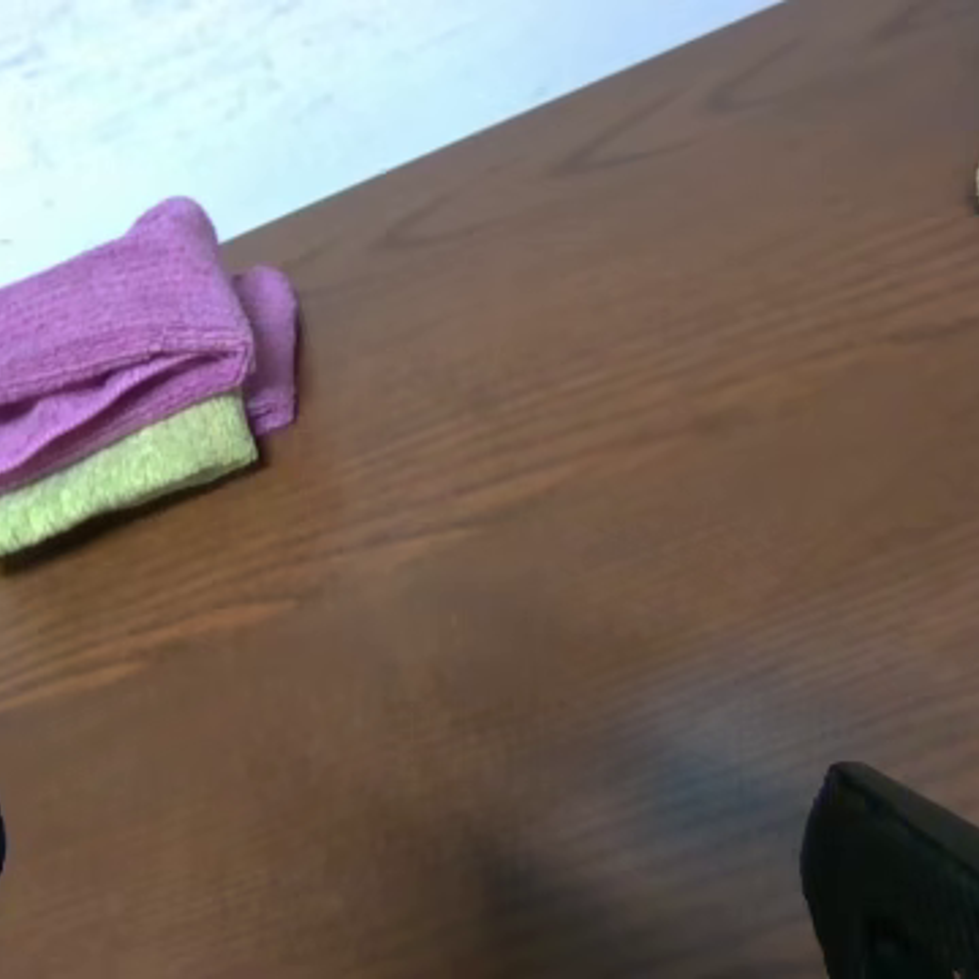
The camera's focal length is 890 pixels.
The purple cloth @ 93,349 should sit in the middle of the final image. Trimming is not allowed, only adding canvas: which side, right or left?
Left

Which half of the photo would a careless crop have to discard to lose the lime-green microfiber cloth @ 197,447, right or left?
Left

